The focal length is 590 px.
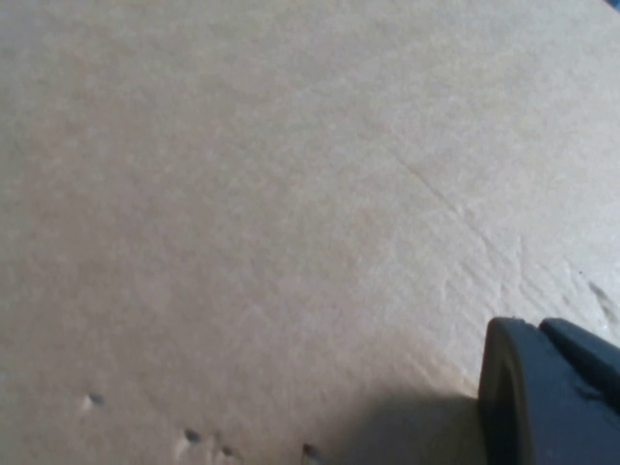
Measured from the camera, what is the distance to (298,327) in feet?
0.379

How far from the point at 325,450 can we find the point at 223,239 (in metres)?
0.046

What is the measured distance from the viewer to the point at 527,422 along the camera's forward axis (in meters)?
0.079

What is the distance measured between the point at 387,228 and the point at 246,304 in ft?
0.136

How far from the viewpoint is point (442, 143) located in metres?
0.161

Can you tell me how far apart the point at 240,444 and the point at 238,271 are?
1.33 inches

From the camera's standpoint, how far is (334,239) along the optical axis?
131 millimetres

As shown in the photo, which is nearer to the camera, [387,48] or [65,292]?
[65,292]

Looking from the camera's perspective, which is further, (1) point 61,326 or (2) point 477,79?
(2) point 477,79

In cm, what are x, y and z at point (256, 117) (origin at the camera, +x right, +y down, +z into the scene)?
(-1.2, -3.0, 14.4)

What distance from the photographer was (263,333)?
113mm

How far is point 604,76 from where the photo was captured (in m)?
0.210

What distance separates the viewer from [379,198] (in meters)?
0.142

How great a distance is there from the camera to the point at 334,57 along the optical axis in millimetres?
167

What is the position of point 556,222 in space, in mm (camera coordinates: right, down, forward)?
(68, -5, 158)

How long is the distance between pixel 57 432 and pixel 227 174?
63mm

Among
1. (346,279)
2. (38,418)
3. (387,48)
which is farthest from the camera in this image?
(387,48)

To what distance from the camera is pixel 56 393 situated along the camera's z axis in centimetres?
9.6

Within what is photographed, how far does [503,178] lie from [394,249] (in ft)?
0.153

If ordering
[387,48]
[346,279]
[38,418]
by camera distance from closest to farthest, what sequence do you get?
[38,418] < [346,279] < [387,48]

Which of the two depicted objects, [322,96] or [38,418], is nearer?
[38,418]

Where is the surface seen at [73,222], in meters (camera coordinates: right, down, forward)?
(-0.044, -0.003, 0.113)

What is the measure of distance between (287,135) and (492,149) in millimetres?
62
